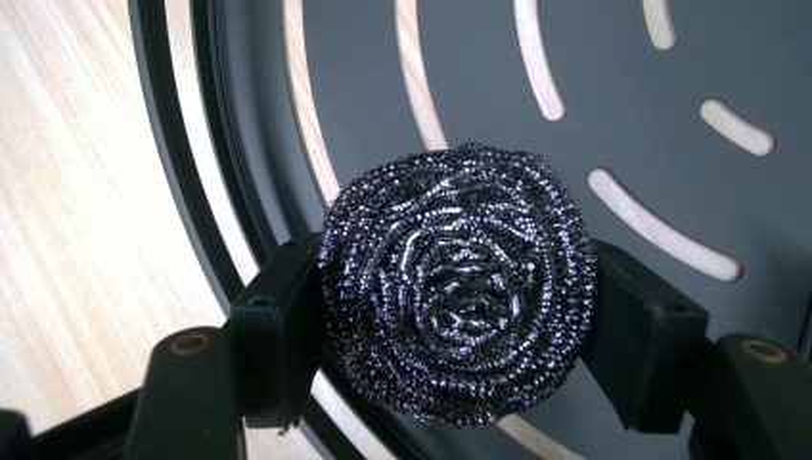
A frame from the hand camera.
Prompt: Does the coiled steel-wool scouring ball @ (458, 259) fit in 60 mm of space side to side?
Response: Yep.

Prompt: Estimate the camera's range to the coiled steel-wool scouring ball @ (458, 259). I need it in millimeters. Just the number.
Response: 65

